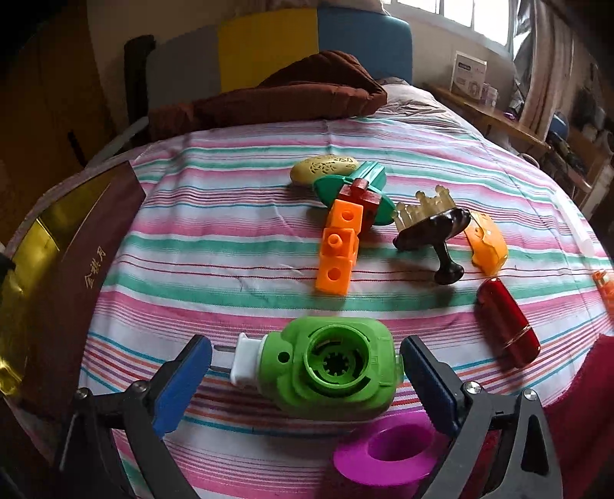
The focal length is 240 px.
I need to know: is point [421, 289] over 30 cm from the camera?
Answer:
No.
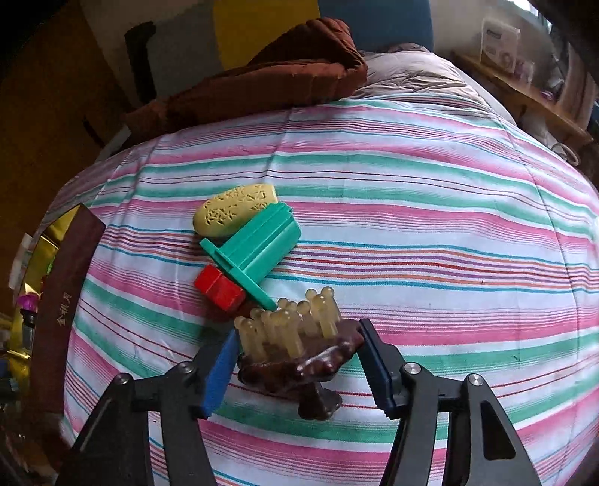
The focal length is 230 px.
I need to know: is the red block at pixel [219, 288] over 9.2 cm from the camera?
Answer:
Yes.
